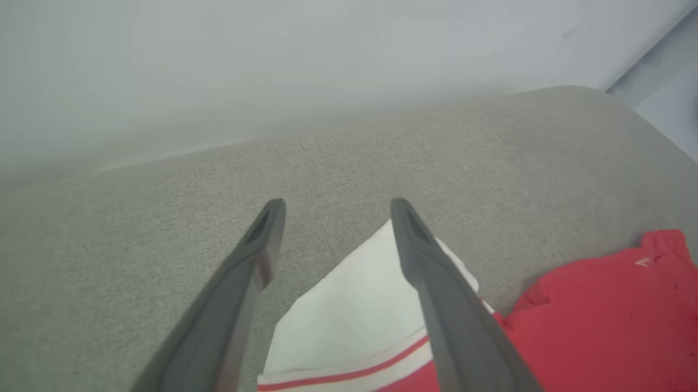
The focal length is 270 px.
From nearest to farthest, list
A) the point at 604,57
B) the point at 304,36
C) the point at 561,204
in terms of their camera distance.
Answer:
the point at 561,204, the point at 304,36, the point at 604,57

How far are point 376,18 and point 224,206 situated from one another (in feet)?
1.129

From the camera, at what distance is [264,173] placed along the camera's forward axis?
268mm

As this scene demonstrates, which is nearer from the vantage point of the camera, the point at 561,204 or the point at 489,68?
the point at 561,204

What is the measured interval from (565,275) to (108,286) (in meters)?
0.372

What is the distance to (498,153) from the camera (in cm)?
32.7

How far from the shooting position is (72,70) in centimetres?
30.9

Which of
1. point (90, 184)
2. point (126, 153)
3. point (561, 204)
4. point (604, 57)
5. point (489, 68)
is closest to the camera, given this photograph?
point (90, 184)

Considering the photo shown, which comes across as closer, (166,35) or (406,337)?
(406,337)

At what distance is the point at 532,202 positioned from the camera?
0.928 feet

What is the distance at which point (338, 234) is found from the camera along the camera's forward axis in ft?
0.762

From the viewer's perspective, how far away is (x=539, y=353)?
195 millimetres

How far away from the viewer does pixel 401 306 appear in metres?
0.202

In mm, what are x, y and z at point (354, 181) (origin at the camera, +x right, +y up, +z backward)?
(7, 6, -272)

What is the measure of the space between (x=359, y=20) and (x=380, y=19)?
0.114 feet

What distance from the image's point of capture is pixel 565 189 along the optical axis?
303 mm

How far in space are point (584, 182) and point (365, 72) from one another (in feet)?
1.160

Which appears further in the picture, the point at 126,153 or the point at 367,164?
the point at 126,153

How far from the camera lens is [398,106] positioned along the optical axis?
559mm

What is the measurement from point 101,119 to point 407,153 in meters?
0.425

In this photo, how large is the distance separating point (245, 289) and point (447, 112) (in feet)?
1.197

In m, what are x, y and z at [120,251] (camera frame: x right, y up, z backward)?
(-0.178, -0.051, -0.205)

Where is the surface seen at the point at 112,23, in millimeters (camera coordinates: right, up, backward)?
(-265, 183, -288)
